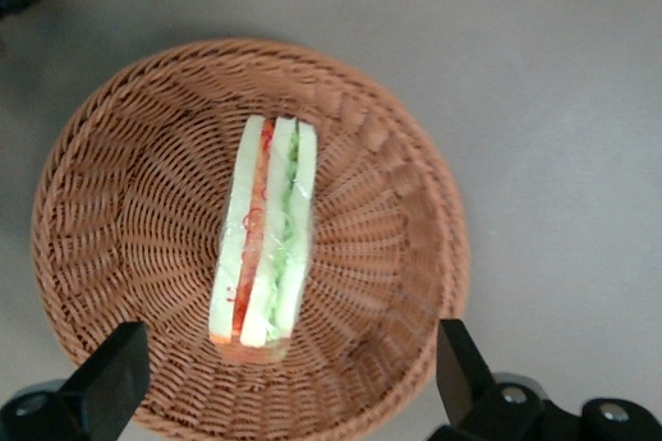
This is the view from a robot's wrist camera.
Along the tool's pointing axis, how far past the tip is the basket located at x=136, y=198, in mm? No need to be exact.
About 205 millimeters, forward only.
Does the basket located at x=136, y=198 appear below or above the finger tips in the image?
In the image, the basket located at x=136, y=198 is above the finger tips.
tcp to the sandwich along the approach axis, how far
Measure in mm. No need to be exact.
Something like 120 millimeters.
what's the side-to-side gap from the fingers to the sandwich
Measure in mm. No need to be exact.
40 millimeters left, approximately.
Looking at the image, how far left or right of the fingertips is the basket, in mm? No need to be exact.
Best guess: 150 millimeters left.
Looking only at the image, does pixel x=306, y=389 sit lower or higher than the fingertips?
Pixel x=306, y=389 is lower in the image.
